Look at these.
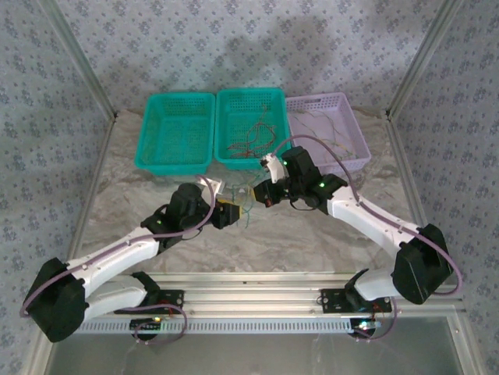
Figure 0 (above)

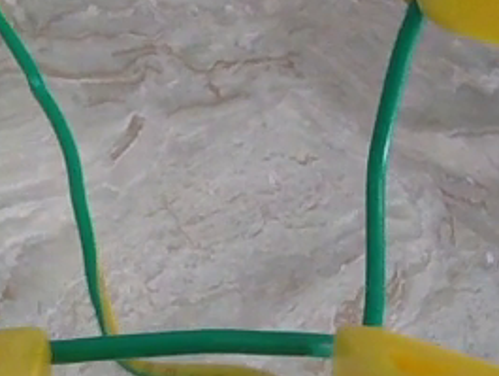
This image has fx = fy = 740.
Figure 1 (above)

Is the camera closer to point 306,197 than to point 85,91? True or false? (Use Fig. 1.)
false
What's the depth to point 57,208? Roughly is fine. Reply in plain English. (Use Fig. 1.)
Point 57,208 appears at a camera distance of 0.26 m.
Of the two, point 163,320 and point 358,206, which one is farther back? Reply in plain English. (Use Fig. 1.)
From the camera's viewpoint, the farther of point 163,320 and point 358,206 is point 358,206.
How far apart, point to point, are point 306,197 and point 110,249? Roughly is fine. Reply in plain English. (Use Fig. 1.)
The real-world distance between point 306,197 and point 110,249 is approximately 0.10 m.
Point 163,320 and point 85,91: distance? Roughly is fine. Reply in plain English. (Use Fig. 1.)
As the crow flies, point 163,320 to point 85,91 is 0.09 m.
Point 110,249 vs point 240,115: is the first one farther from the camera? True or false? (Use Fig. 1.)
false
